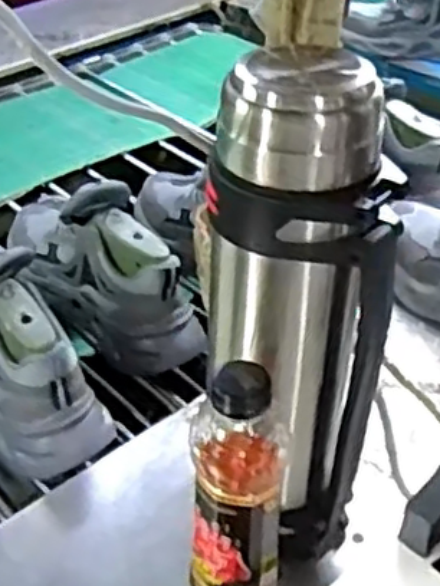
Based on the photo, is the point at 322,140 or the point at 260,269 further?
the point at 260,269

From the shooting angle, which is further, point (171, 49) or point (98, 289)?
point (171, 49)

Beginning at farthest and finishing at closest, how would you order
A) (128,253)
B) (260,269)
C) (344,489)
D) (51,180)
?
1. (51,180)
2. (128,253)
3. (344,489)
4. (260,269)

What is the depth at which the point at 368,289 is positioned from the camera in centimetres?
57.7

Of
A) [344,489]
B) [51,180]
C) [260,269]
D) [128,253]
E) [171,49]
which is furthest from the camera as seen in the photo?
[171,49]

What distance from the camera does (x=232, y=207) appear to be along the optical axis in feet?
1.837

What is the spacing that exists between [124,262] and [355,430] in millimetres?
333

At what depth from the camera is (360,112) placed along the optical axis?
0.528 meters

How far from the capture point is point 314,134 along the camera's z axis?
53.5 cm

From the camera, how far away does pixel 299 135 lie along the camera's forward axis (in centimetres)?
53.7

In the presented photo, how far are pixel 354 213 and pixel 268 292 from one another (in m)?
0.093

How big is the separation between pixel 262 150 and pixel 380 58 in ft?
3.382

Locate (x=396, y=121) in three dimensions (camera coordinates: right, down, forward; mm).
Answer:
(221, -218, 1104)

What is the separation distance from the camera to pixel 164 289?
34.22 inches

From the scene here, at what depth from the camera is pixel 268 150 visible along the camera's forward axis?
1.784 ft

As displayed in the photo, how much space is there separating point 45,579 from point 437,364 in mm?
449

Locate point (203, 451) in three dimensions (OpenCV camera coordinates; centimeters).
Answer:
(-1.2, 10.6, 59.3)

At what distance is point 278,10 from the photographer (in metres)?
0.610

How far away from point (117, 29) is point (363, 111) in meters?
1.188

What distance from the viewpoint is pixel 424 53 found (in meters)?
1.508

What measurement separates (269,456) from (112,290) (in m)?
0.361

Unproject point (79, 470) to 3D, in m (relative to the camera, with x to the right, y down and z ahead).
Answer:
(-0.129, 0.162, 0.796)

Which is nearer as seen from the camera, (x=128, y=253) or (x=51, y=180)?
(x=128, y=253)
